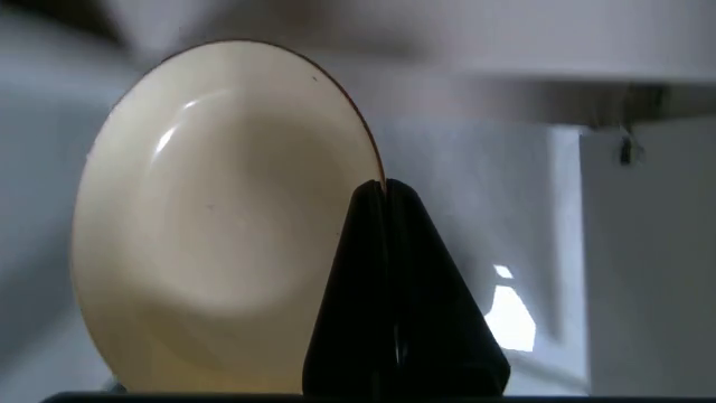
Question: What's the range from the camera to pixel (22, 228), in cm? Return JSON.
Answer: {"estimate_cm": 59.5}

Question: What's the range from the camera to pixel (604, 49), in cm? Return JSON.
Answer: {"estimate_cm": 22.0}

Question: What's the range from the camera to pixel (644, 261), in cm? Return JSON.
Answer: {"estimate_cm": 35.6}

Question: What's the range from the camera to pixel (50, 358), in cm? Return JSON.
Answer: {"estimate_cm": 67.8}

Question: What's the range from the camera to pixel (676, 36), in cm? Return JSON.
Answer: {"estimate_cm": 21.2}

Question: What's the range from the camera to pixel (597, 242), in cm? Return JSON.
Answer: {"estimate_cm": 45.8}

